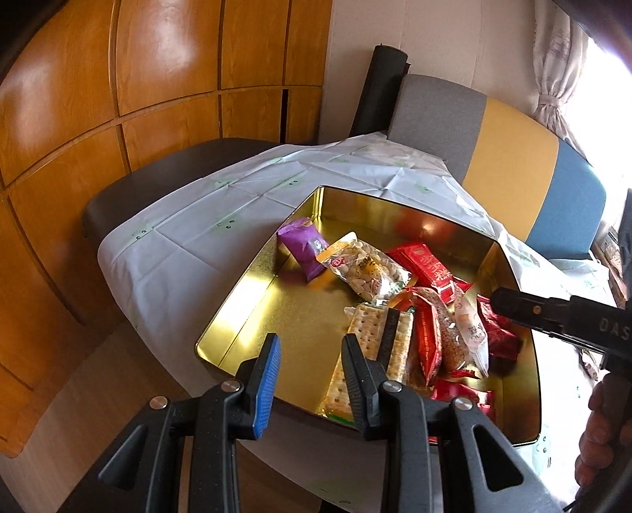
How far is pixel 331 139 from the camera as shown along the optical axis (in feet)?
4.378

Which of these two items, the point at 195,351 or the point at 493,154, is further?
the point at 493,154

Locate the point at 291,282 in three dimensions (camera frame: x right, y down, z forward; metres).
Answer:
(-0.020, 0.007, 0.258)

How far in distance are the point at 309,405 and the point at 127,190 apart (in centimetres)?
57.8

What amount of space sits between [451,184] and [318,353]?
1.776 feet

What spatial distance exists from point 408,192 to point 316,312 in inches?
13.81

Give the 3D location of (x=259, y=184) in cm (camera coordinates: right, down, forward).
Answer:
(-9.5, -16.9, 42.3)

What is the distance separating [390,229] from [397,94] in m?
0.966

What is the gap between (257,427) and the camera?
0.211 ft

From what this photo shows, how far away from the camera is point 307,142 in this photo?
1.274m

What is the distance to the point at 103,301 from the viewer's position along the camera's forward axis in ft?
2.010

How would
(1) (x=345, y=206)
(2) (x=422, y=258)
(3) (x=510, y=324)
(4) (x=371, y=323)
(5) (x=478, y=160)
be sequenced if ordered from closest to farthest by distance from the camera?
1. (4) (x=371, y=323)
2. (3) (x=510, y=324)
3. (2) (x=422, y=258)
4. (1) (x=345, y=206)
5. (5) (x=478, y=160)

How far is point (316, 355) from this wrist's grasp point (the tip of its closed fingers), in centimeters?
8.0

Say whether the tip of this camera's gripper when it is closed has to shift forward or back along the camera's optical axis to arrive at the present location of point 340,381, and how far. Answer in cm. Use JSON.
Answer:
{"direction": "forward", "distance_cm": 2.4}

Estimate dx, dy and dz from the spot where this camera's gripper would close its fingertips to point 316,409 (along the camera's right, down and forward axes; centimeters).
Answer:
(0.5, 7.0, 3.9)

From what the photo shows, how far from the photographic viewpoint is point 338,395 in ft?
0.487

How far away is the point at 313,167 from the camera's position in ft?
1.583

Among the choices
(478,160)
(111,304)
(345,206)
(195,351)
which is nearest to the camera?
(195,351)

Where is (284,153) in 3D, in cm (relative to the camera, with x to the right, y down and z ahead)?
(-6.4, -30.4, 54.7)

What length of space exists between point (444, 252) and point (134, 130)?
811 millimetres

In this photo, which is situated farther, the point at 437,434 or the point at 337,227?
the point at 337,227

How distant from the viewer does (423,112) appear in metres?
0.769

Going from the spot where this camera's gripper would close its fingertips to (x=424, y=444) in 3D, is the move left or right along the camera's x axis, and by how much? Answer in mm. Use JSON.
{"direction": "right", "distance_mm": 31}

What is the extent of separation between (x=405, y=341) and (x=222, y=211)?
31.7cm

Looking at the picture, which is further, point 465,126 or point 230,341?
point 465,126

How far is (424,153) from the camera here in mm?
781

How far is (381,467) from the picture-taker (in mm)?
137
